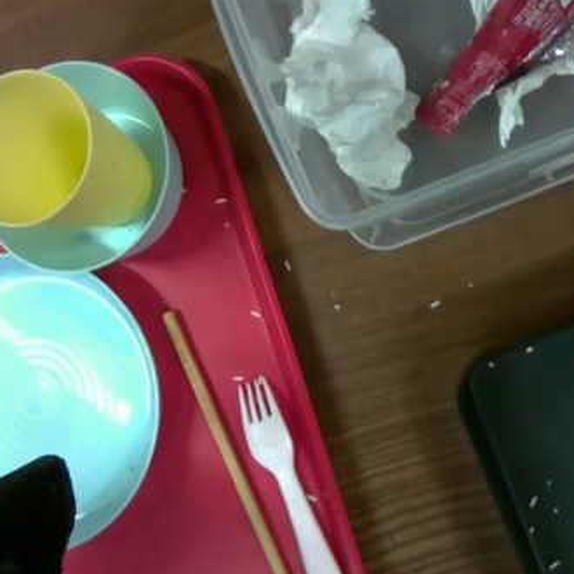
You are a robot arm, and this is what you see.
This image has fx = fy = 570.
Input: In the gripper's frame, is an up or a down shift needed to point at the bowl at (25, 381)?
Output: It's down in the gripper's frame.
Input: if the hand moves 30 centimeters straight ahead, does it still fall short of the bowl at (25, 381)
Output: No.
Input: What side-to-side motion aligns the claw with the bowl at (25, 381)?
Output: Estimate: 8.0 inches left.
